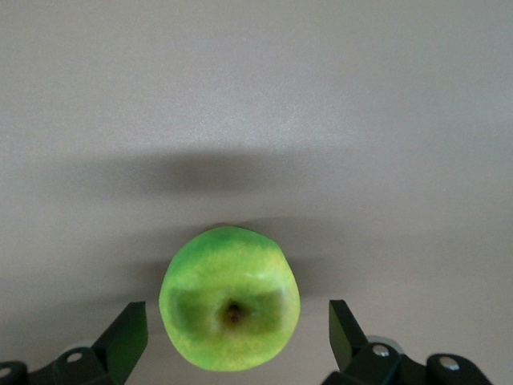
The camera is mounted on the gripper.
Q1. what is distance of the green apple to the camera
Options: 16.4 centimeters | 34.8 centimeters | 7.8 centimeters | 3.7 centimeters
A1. 16.4 centimeters

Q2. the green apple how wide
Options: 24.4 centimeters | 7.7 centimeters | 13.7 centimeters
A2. 7.7 centimeters

